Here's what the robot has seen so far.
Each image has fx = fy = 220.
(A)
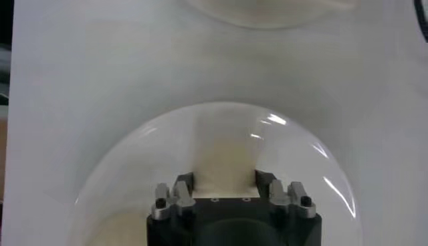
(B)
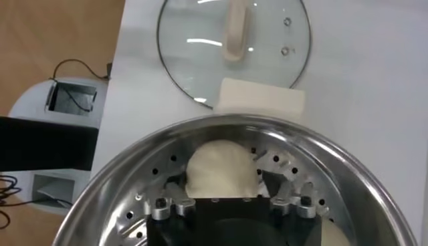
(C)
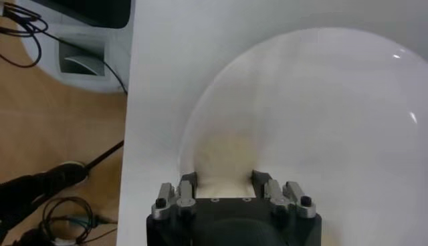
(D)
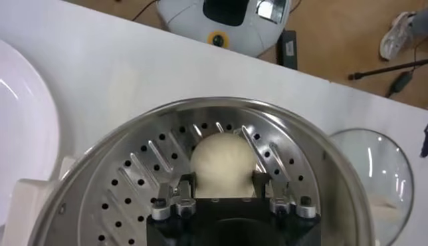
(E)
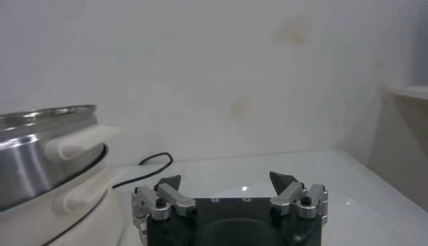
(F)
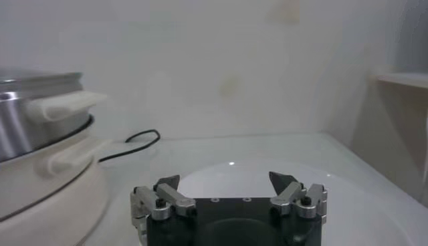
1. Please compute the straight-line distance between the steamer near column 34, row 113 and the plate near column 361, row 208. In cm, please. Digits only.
41.8
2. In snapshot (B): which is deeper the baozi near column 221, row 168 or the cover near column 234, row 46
cover
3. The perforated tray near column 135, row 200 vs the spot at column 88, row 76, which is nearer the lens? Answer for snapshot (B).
perforated tray near column 135, row 200
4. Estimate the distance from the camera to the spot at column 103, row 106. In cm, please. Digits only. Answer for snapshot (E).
62.1
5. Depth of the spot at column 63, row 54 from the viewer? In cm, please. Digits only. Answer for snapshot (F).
57.6
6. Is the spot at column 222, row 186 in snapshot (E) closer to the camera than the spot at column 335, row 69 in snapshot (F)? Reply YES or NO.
YES
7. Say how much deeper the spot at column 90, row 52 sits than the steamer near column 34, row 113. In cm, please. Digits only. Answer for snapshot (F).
34.9
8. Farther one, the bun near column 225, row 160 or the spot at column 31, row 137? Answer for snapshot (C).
spot at column 31, row 137
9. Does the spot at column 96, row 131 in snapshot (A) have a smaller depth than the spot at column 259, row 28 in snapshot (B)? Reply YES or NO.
YES
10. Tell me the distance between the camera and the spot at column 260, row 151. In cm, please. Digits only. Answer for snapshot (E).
62.4
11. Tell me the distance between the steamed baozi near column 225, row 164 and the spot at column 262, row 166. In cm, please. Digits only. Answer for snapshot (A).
4.0
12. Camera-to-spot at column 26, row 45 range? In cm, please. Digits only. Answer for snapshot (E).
58.8
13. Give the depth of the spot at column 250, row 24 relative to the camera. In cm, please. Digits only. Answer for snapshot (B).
39.4
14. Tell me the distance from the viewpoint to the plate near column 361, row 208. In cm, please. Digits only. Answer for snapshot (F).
30.5
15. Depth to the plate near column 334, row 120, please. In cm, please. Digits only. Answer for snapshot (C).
24.6
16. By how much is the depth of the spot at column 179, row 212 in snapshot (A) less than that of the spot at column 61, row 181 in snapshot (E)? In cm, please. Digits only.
10.0
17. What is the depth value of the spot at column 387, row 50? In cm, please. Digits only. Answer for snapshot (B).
39.9
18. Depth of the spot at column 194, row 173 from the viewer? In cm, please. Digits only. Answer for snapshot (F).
39.9
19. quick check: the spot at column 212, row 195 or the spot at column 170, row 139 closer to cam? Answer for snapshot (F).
spot at column 212, row 195
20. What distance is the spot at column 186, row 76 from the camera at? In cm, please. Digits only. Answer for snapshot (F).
58.5
